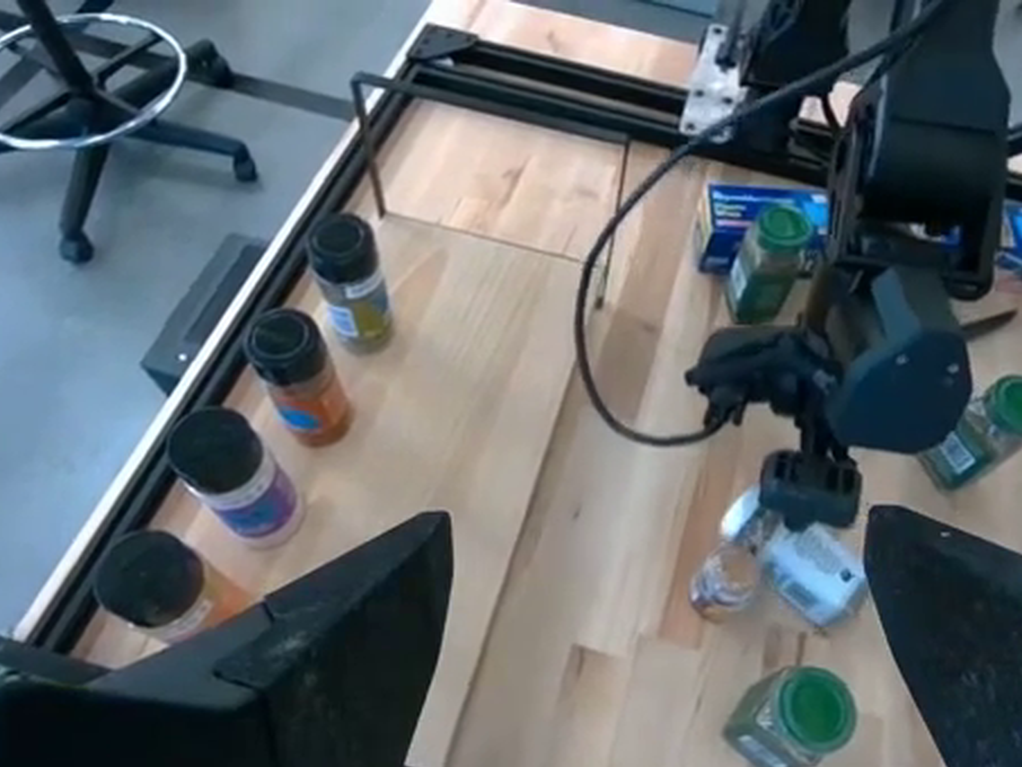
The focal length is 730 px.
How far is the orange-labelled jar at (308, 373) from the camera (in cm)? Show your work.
True span ≈ 4.0 cm
Edge pixels: (268, 390), (331, 364)
Span in the image = √((331 - 268)² + (390 - 364)²) = 68 px
Distance = focal length · true span / span in the image = 730 · 4.0 / 68 = 42.9 cm
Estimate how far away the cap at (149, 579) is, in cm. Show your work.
True span ≈ 4.8 cm
Edge pixels: (106, 550), (191, 607)
Span in the image = √((191 - 106)² + (607 - 550)²) = 102 px
Distance = focal length · true span / span in the image = 730 · 4.8 / 102 = 34.4 cm
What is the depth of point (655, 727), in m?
0.48
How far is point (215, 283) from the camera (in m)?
0.97
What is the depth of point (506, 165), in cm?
72.7
